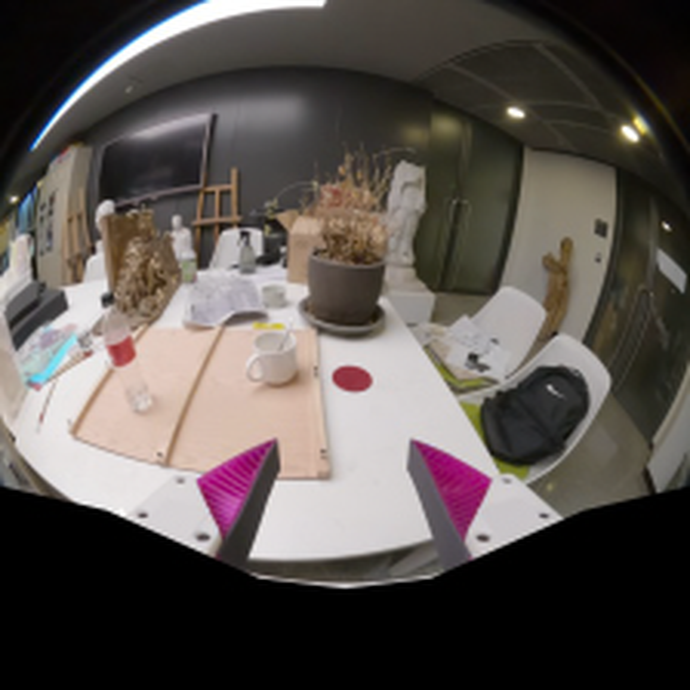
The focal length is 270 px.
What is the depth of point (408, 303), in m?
2.42
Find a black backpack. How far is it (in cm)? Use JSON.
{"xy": [531, 423], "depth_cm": 73.3}
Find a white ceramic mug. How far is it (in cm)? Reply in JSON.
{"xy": [275, 368], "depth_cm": 51.4}
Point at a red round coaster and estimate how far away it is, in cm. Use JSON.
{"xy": [352, 380], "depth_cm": 59.5}
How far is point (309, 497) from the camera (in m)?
0.35
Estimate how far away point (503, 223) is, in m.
3.12
